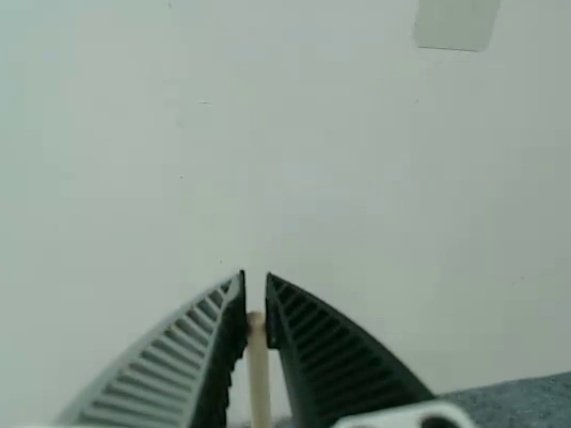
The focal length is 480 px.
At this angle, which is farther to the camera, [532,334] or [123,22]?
[532,334]

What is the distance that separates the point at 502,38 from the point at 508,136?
0.239 feet

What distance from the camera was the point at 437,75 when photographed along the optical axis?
32.4 cm

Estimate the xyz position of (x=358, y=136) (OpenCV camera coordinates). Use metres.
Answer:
(0.052, -0.056, 0.340)

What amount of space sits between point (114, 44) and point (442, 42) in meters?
0.21

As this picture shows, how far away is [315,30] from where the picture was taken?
302mm

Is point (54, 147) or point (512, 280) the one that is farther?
point (512, 280)

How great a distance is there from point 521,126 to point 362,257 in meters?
0.16

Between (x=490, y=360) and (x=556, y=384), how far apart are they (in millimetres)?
60

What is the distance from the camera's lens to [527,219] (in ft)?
1.30

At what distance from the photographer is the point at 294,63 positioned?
0.31 metres

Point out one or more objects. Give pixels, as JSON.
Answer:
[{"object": "chopstick", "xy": [258, 380]}]

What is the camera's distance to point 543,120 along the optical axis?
0.35 m

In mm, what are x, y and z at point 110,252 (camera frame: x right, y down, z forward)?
(-131, 29, 365)

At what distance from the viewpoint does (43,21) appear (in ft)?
0.93

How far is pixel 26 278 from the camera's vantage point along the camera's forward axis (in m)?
0.37

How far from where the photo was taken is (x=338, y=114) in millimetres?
331
